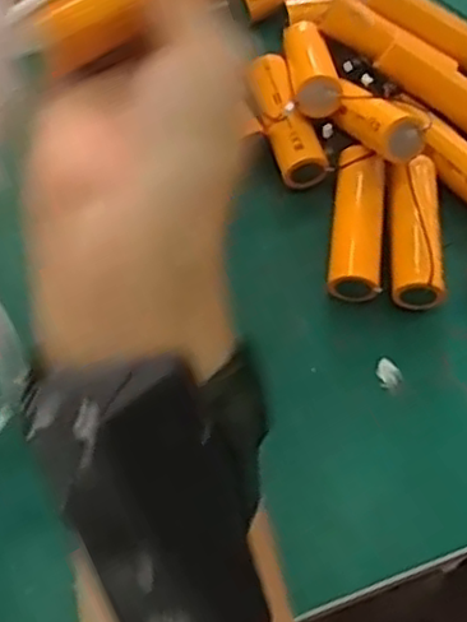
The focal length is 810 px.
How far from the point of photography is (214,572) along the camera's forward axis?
7.11 inches

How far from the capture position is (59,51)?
0.231m

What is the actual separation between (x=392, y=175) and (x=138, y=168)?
0.190 m

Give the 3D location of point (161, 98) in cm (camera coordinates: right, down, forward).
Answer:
(-1.9, -5.5, 20.7)

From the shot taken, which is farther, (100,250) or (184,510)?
(100,250)

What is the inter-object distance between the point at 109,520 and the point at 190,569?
0.026 m

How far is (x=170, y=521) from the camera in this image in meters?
0.170

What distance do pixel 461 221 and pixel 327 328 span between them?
0.085 metres

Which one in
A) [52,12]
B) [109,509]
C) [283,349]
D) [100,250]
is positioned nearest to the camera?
[109,509]

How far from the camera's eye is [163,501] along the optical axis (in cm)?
16.7

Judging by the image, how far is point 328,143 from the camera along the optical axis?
0.378 meters

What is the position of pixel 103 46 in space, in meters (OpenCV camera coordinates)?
(-0.039, -0.080, 0.240)

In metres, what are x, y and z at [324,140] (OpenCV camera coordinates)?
(0.043, -0.080, 0.377)

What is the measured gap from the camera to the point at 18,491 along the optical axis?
0.313m

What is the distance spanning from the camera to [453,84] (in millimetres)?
380

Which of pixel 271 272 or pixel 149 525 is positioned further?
pixel 271 272

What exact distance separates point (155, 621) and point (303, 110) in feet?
0.820

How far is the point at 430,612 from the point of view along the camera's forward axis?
2.683 ft

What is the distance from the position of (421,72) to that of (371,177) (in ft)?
0.203

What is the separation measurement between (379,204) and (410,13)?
0.109 m

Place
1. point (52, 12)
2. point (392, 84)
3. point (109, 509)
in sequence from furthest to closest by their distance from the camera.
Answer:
point (392, 84)
point (52, 12)
point (109, 509)

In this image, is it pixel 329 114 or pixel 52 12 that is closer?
pixel 52 12

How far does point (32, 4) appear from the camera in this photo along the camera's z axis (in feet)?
0.743
